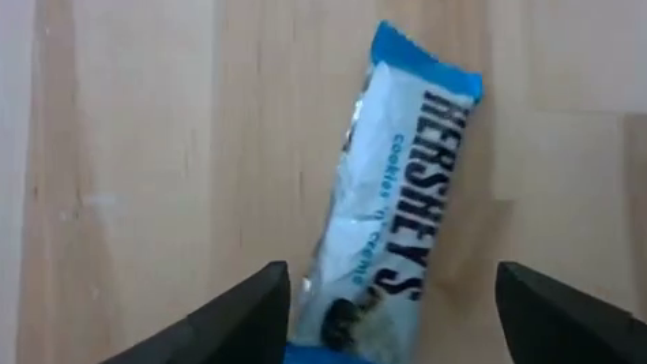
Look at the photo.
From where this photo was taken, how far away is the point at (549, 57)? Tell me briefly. Depth: 13.5 centimetres.
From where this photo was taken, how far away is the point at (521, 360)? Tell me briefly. Depth: 8.9 centimetres.
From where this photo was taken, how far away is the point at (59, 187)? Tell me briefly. Depth: 12.1 centimetres.
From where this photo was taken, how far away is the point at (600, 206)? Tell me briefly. Depth: 13.0 centimetres.
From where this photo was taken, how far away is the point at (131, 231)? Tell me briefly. Depth: 12.1 centimetres.
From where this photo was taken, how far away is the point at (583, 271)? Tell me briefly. Depth: 12.8 centimetres.
